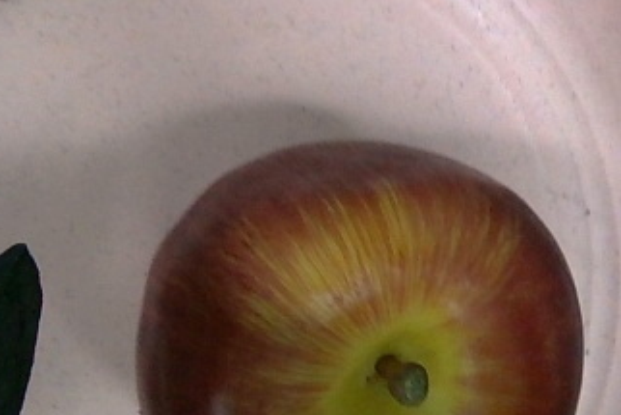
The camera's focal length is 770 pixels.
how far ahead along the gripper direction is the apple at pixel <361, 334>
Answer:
6 millimeters
